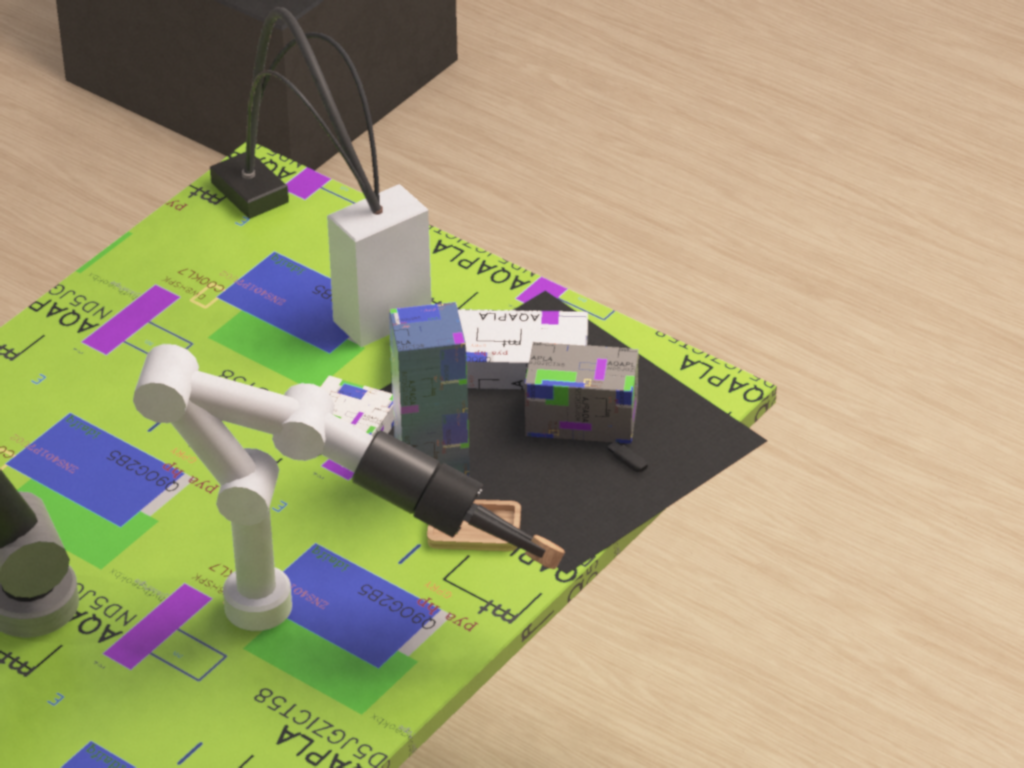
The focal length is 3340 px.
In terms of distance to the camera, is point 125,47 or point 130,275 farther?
point 125,47

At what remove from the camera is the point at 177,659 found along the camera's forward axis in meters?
3.432

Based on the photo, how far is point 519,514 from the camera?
357.0 cm

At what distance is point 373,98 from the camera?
515.8 centimetres

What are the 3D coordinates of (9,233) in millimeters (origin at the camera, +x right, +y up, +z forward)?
(-753, 226, 5003)

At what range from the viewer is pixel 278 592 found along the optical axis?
11.333 feet

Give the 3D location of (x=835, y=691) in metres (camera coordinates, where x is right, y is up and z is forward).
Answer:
(0.414, -0.394, 4.274)

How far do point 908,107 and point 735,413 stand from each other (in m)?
1.620

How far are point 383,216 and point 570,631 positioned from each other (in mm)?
843

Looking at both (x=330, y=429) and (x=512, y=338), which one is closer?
(x=330, y=429)

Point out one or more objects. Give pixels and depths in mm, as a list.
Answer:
- cylinder (549, 554): 3355 mm

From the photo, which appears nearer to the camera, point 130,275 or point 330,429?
point 330,429

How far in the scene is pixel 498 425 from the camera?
145.51 inches

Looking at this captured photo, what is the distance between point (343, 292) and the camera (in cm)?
377.8

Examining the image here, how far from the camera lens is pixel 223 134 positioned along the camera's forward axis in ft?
16.758

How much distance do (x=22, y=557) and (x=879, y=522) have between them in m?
1.498

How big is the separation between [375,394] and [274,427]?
1.183 ft

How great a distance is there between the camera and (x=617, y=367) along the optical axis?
3649mm
